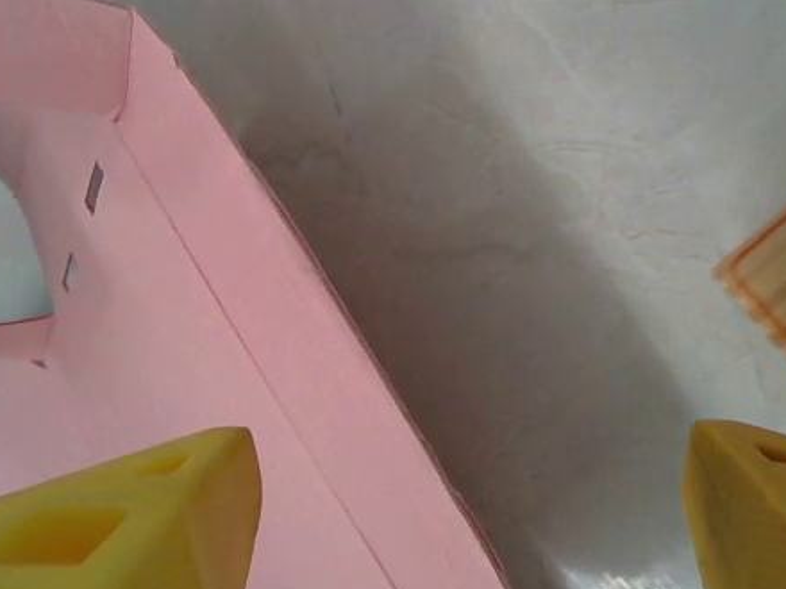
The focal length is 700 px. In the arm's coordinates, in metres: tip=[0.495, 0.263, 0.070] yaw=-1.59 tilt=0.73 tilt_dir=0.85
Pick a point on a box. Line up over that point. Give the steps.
Box: at (197, 306)
Going straight down, the gripper lands at: (621, 375)
Offset right in the picture ≈ -0.095 m
Offset up in the picture ≈ 0.010 m
Picture right, in the arm's axes = (cos(yaw), sin(yaw)) = (cos(-1.59), sin(-1.59)) = (-0.019, -1.000)
Picture up, in the arm's axes = (-sin(yaw), cos(yaw)) = (1.000, -0.019)
Move = offset right × picture right + offset up × picture up = -0.095 × (-0.019, -1.000) + 0.010 × (1.000, -0.019) = (0.012, 0.095) m
Target = tip + move = (0.495, 0.263) + (0.012, 0.095) = (0.507, 0.358) m
Length of the move = √(0.012² + 0.095²) = 0.096 m
Lined up to begin with (within 0.02 m)? 0.096 ≥ 0.02, so no
